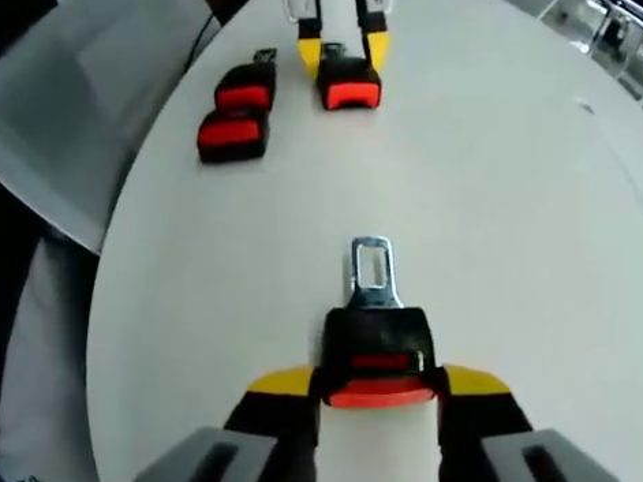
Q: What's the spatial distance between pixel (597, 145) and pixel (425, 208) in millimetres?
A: About 324 millimeters, straight-line.
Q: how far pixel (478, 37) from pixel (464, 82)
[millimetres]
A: It comes to 265 millimeters.
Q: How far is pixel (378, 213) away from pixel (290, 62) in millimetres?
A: Around 232 millimeters.
